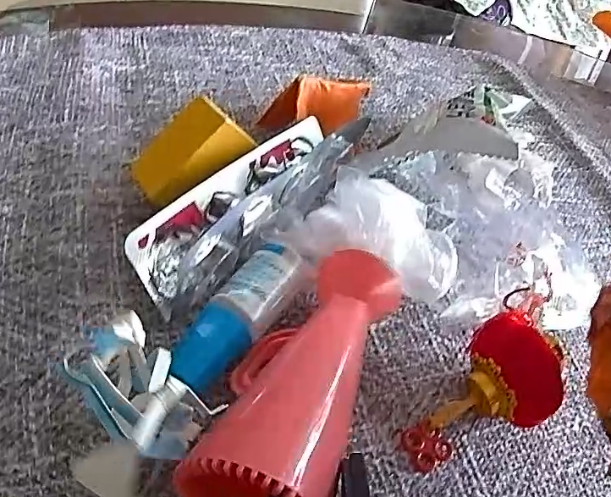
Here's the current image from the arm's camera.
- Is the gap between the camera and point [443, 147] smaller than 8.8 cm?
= Nope.
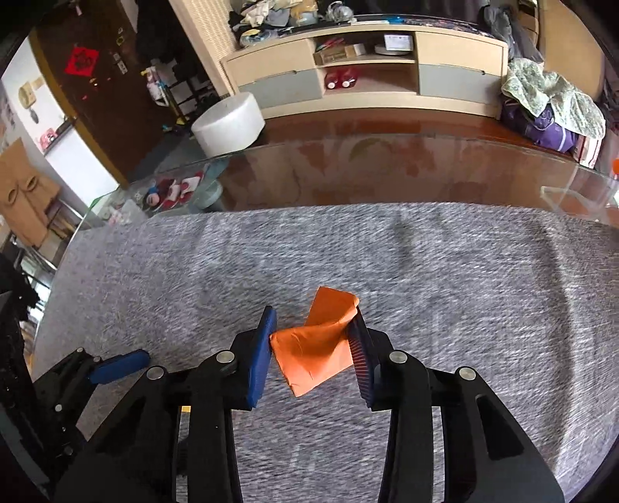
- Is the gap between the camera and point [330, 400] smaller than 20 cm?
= Yep.
